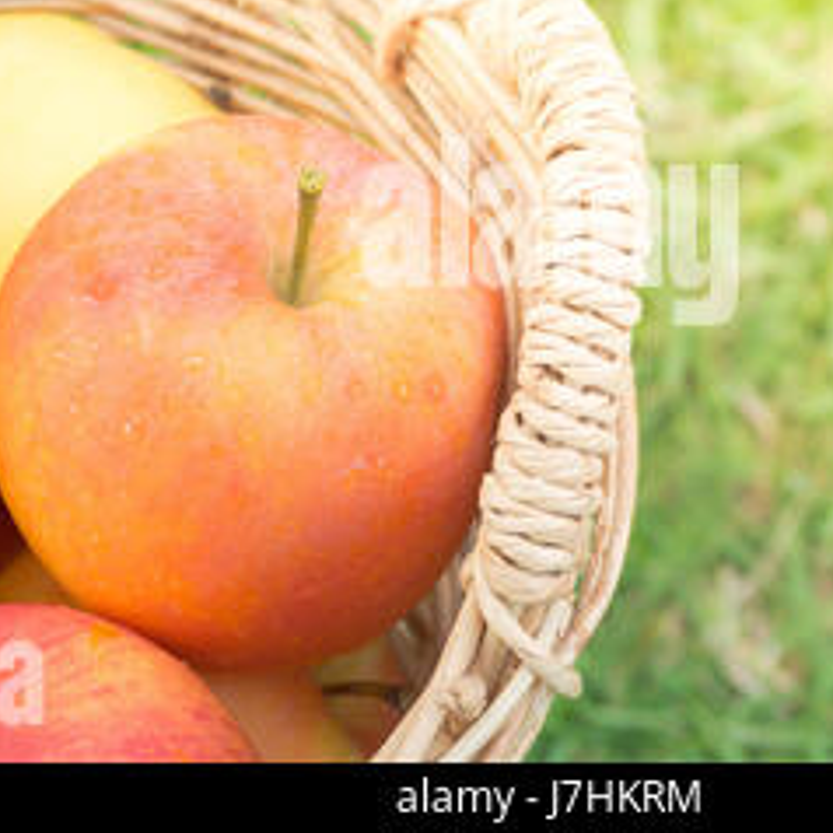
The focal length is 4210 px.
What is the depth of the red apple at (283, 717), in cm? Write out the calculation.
Endpoints: (204, 677), (361, 759)
Actual span ≈ 2.5 cm
Span in pixels = √((361 − 204)² + (759 − 677)²) = 177 px
Distance = focal length × actual span / span in pixels = 4210 × 2.5 / 177 = 59.5 cm
